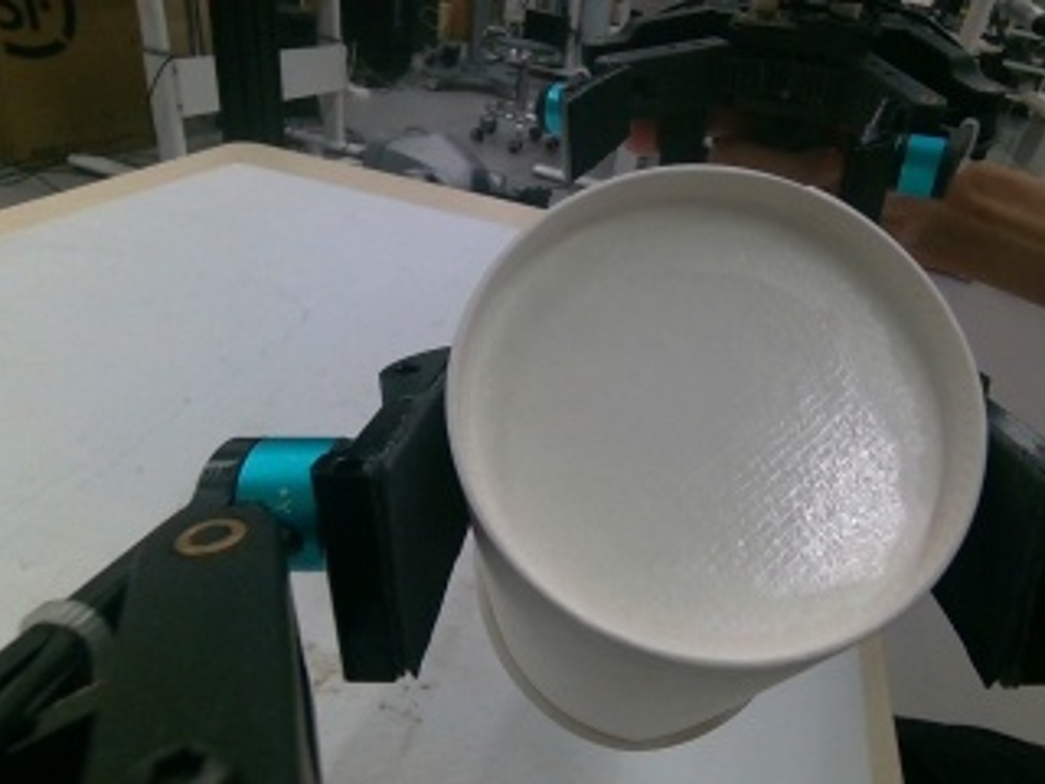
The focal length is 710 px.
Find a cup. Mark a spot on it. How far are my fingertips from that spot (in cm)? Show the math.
Where the fingertips would meet: pixel (671, 438), depth ≈ 11.4 cm
Cup: pixel (720, 419), depth ≈ 8.9 cm
Forward = object depth - fingertip depth = 8.9 - 11.4 = -2.5 cm
Right of the fingertips ≈ 0.4 cm
Down from the fingertips ≈ -0.4 cm
Distance = sqrt(forward^2 + right^2 + down^2) = sqrt((-2.5)^2 + 0.4^2 + (-0.4)^2) = 2.6 cm
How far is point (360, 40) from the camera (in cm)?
342.7
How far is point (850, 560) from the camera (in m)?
0.08
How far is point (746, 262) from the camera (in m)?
0.10
